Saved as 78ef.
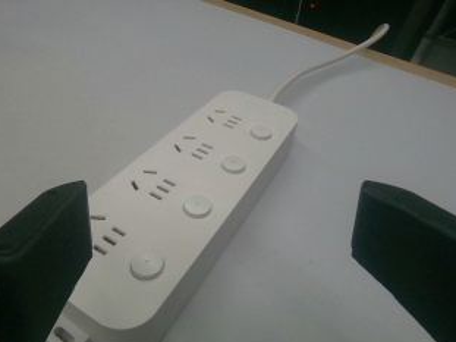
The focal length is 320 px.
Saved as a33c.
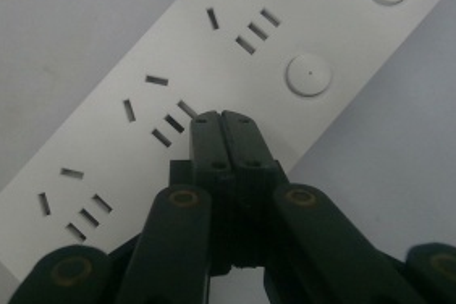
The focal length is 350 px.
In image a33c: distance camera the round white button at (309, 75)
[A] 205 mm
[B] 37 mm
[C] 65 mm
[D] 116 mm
[D]
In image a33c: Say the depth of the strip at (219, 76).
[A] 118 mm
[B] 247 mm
[A]
